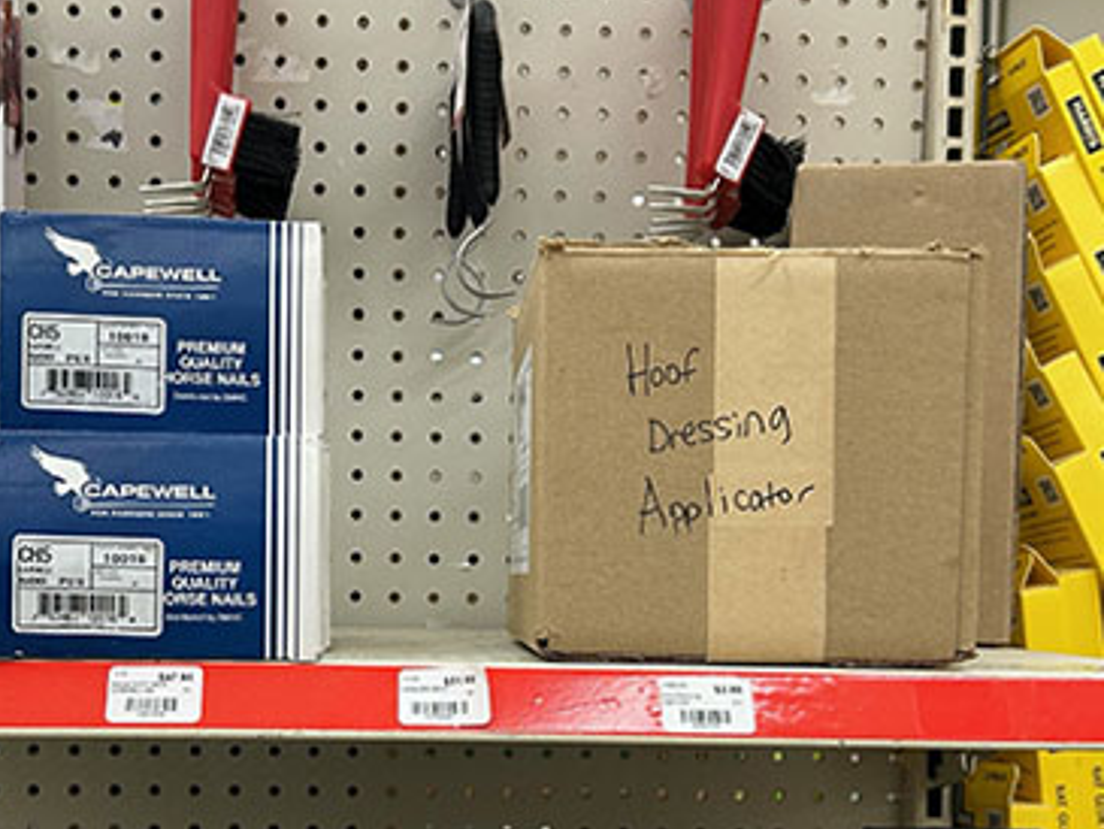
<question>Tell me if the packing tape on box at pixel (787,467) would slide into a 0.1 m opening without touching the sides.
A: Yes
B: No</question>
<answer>A</answer>
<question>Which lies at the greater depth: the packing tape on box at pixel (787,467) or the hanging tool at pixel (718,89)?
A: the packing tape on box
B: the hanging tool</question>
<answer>B</answer>
